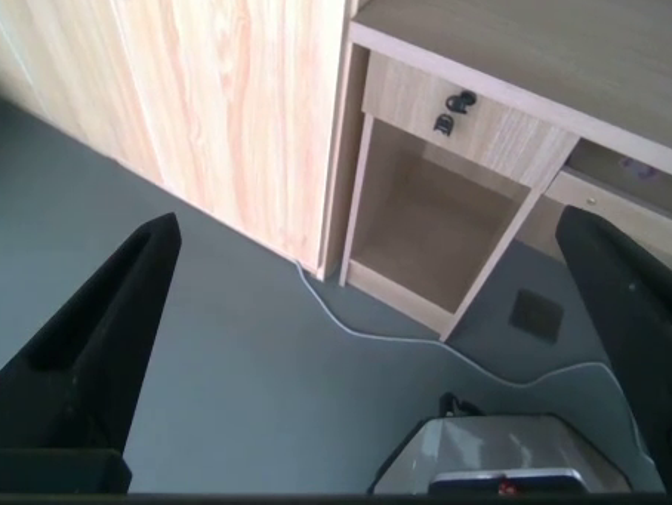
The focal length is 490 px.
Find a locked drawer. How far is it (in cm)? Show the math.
Location: (464, 122)
Edges: (367, 79), (559, 164)
Size in the image = √((559 − 367)² + (164 − 79)²) = 210 px
Actual size ≈ 27.4 cm
Distance = focal length × actual size ÷ size in the image = 490 × 27.4 ÷ 210 = 63.9 cm
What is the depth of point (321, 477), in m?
0.947
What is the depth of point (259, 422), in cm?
99.5
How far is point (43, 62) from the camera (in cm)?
106.1
